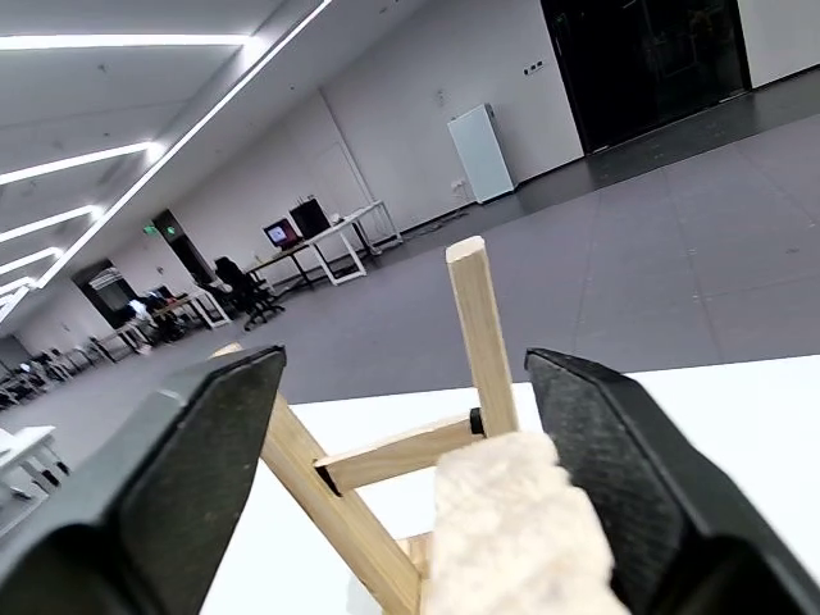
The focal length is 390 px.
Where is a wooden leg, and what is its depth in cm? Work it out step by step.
Location: (374, 556)
Endpoints: (318, 526), (357, 496)
Apparent size = √((357 - 318)² + (526 - 496)²) = 49 px
Actual size ≈ 2.7 cm
Depth = focal length · actual size / apparent size = 390 · 2.7 / 49 = 21.5 cm
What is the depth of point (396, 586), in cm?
23.6
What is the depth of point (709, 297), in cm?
149.4
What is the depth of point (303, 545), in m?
0.397
